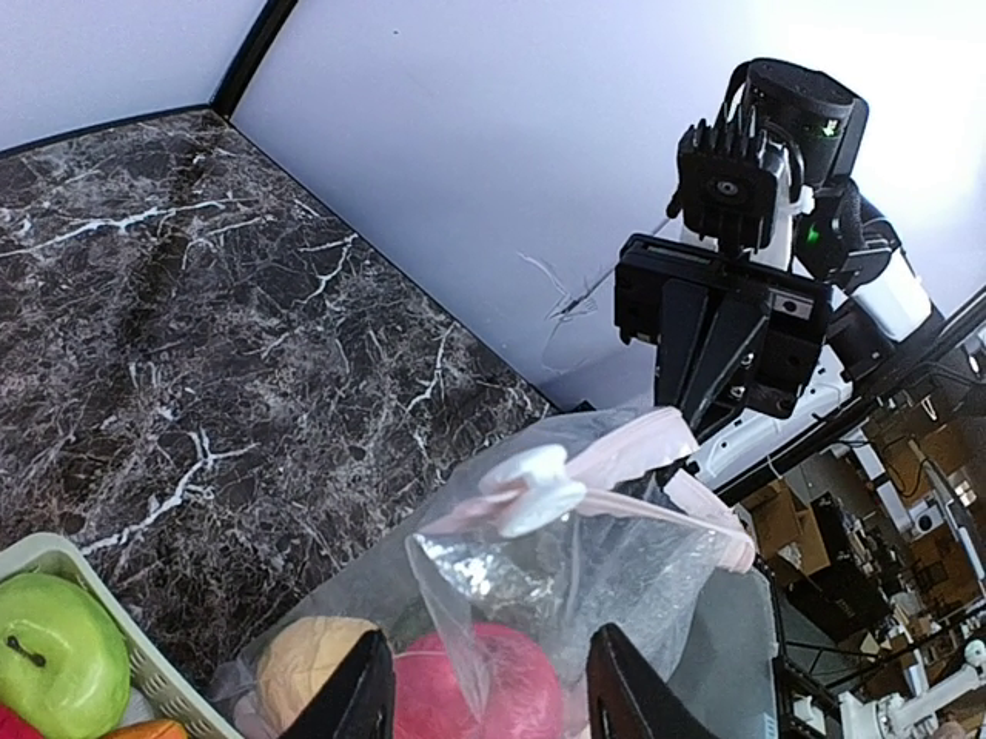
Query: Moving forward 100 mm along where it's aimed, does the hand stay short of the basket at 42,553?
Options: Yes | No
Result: No
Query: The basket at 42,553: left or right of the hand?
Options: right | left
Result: left
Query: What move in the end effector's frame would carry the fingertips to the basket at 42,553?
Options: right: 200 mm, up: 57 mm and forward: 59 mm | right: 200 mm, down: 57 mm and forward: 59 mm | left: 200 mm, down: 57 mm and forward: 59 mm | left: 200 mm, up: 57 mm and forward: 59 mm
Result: left: 200 mm, down: 57 mm and forward: 59 mm
